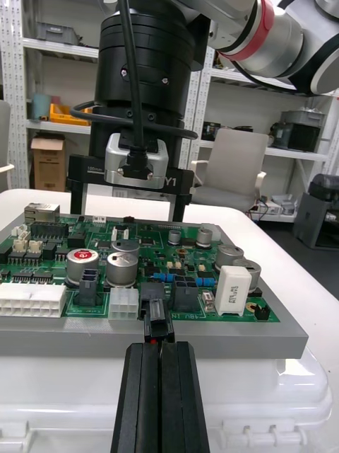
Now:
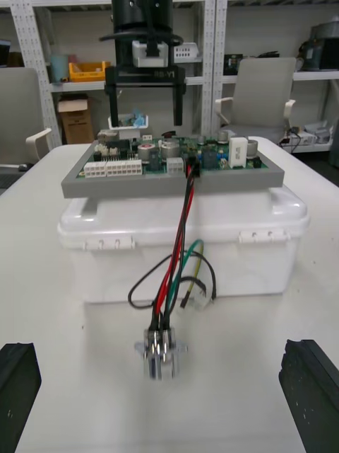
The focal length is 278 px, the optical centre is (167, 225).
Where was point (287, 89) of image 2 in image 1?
[259, 162]
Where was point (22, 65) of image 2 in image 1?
[1, 97]
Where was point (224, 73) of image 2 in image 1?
[202, 138]
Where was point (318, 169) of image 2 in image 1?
[282, 238]
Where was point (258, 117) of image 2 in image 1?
[231, 183]
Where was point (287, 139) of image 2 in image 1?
[256, 207]
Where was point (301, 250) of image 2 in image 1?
hidden
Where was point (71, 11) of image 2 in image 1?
[63, 58]
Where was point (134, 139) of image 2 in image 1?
[80, 219]
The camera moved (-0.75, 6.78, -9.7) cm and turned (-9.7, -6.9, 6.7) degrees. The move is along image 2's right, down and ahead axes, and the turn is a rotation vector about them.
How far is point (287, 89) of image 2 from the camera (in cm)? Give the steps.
Match in image 1: (259, 162)
Lens distortion: small
With the camera's turn undone = (259, 162) rotated by (9.7, 6.9, -6.7) degrees = (293, 92)
Parallax in x = 293 - 287 = 6 px, too small to triangulate
Depth by eye: about 191.4 cm
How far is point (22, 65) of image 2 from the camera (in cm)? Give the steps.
Match in image 1: (1, 97)
Lens distortion: small
With the camera's turn undone = (1, 97) rotated by (9.7, 6.9, -6.7) degrees = (15, 66)
Parallax in x = 15 - 22 = -7 px, too small to triangulate
Depth by eye: about 226.8 cm
